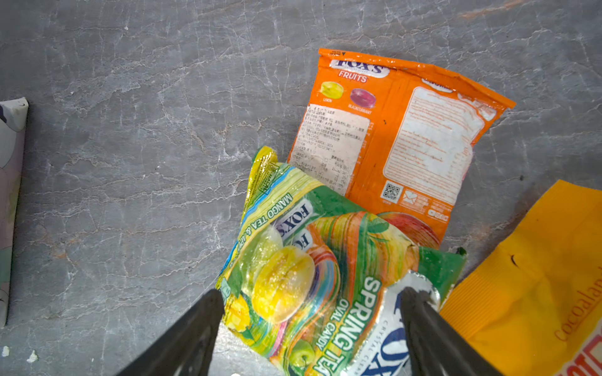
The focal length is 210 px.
In a vertically flipped version of this photo, is the orange plastic packet at pixel column 398, row 119 on the left or right? Right
After rotating the photo 90 degrees counterclockwise, is the orange plastic packet at pixel column 398, row 119 lower or higher than the yellow-orange packet at pixel column 523, row 308? Lower
From the camera's view, which way, right or left, would the yellow-orange packet at pixel column 523, row 308 need to slide to meet the gripper? Left
